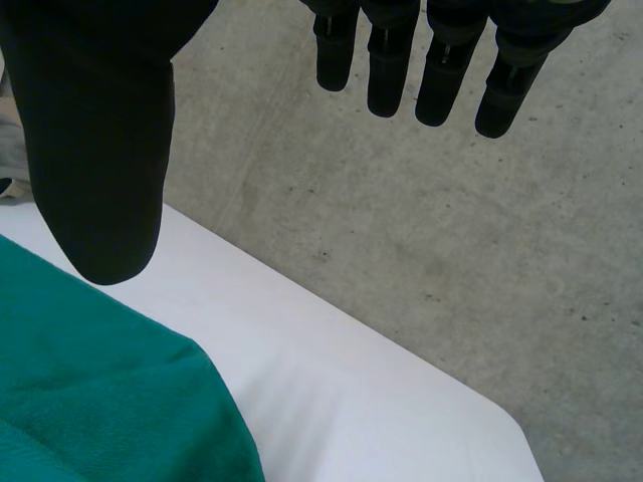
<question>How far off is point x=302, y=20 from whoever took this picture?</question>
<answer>Around 68.4 centimetres</answer>
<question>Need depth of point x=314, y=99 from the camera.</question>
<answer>Around 70.1 centimetres</answer>
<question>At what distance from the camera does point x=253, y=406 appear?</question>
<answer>Around 39.5 centimetres</answer>
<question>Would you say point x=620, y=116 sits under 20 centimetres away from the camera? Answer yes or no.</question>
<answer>No</answer>
